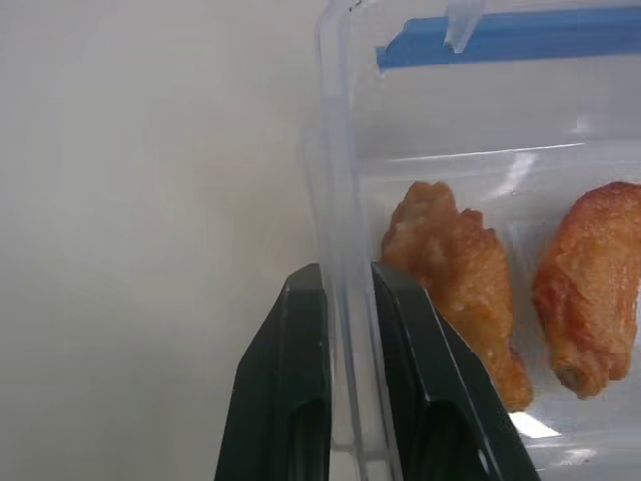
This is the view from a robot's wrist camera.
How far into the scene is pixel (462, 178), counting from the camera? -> approx. 147 mm
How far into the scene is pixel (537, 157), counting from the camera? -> approx. 147 mm
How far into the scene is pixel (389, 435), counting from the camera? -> approx. 65 mm
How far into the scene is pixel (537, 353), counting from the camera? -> approx. 125 mm
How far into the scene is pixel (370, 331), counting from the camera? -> approx. 73 mm
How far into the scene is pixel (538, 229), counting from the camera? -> approx. 142 mm
